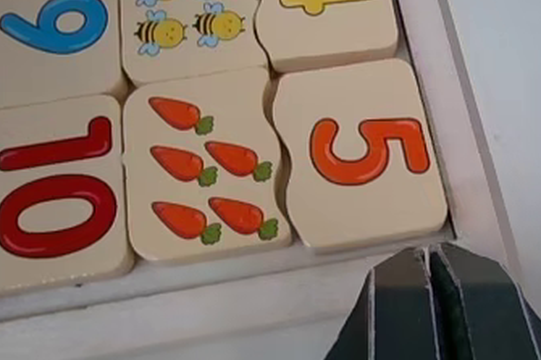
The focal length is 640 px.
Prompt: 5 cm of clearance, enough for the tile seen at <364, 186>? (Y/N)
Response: Y

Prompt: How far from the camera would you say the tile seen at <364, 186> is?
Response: 116 mm from the camera.

